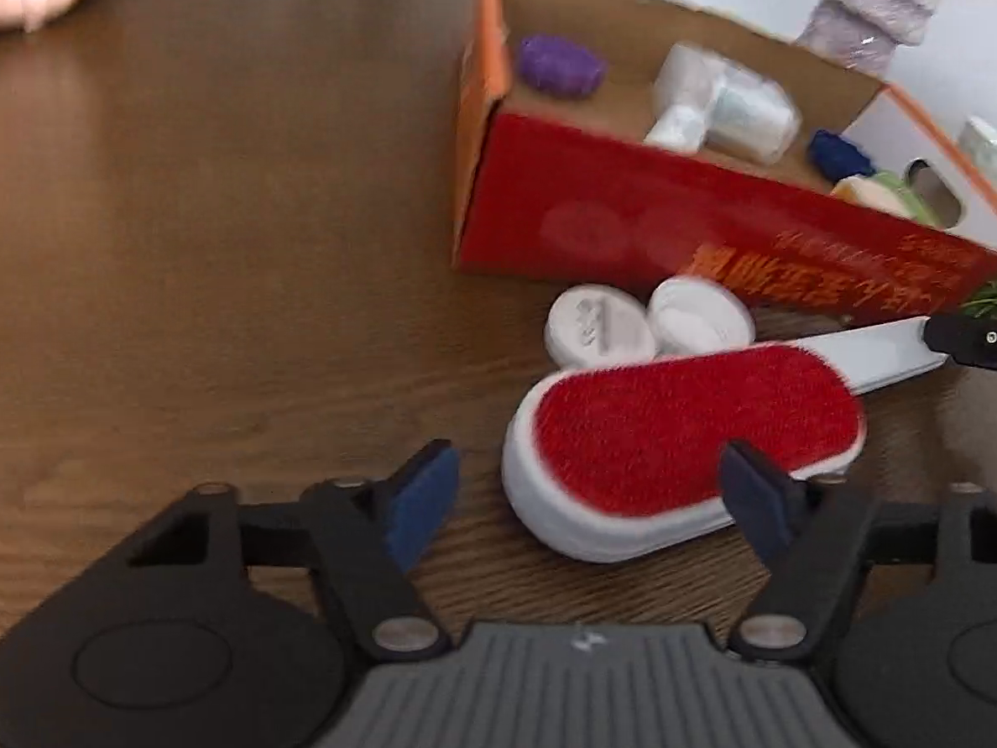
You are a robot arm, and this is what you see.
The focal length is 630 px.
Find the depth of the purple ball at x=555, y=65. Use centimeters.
About 35.7 centimeters.

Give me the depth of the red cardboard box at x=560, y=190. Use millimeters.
About 212 millimeters.

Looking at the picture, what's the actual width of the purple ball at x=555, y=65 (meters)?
About 0.054 meters.

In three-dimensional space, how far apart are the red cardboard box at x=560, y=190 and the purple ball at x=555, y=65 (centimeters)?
About 17.8 centimeters.

